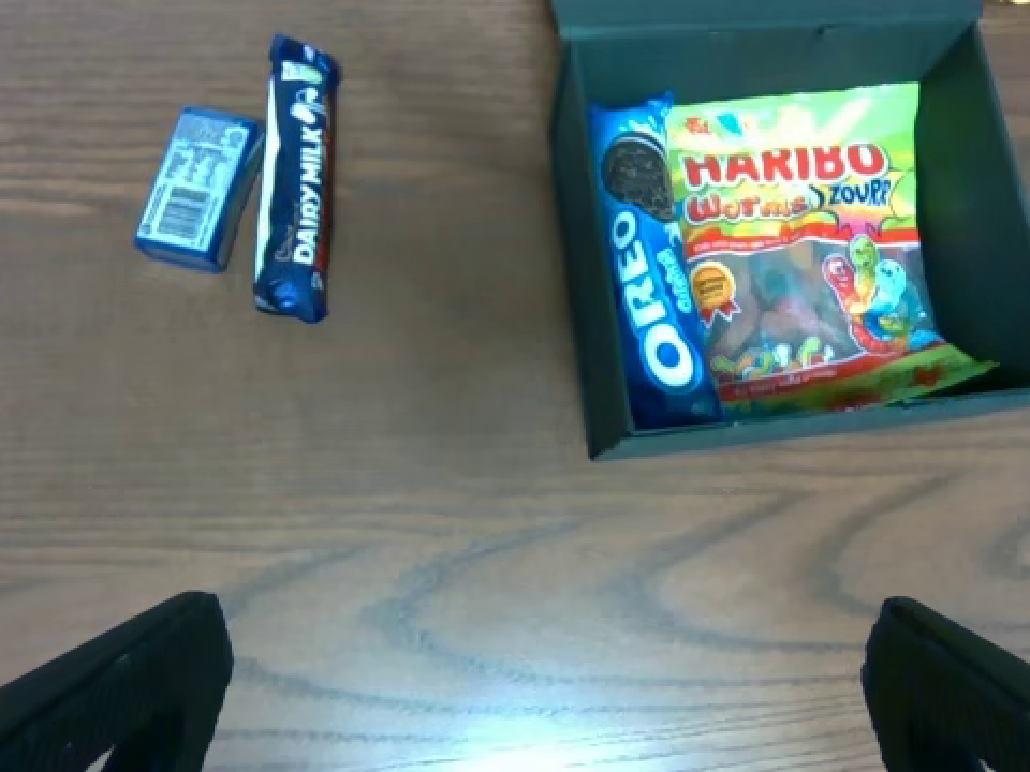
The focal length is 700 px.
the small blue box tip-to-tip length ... 0.081 meters.
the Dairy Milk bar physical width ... 0.034 meters.
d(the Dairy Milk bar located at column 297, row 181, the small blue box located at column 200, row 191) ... 0.047 meters.
